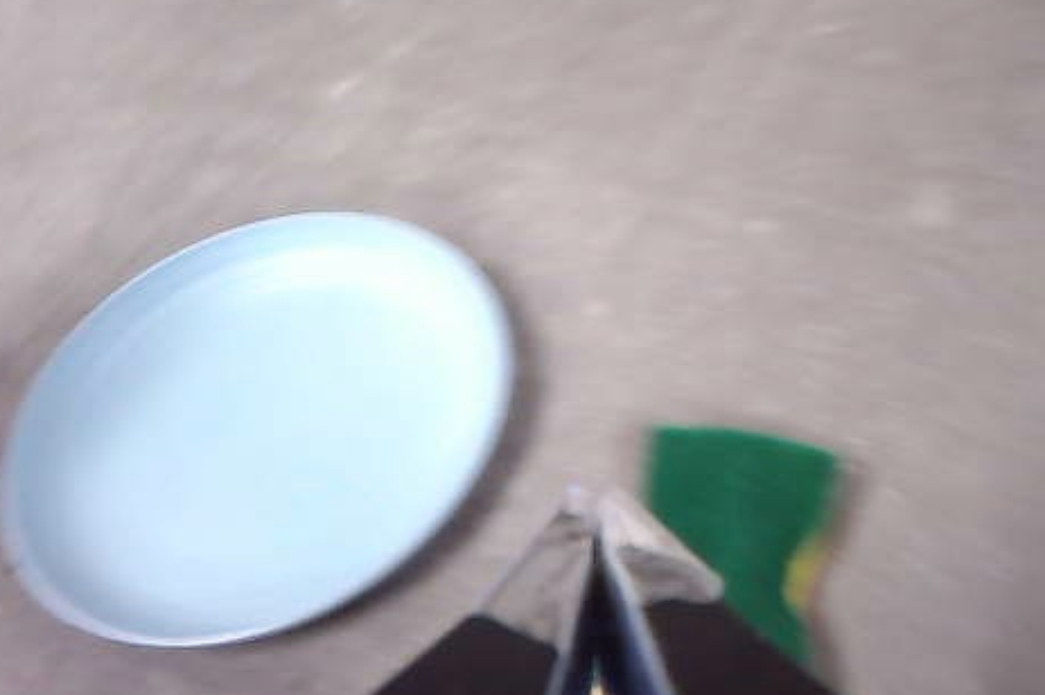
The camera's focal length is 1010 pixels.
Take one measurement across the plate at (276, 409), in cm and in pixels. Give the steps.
True size ≈ 20.4 cm
Opposite edges: (14, 564), (497, 296)
Size in the image = √((497 − 14)² + (564 − 296)²) = 552 px
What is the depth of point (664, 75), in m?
0.536
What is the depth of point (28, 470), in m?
0.407
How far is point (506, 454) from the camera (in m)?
0.409
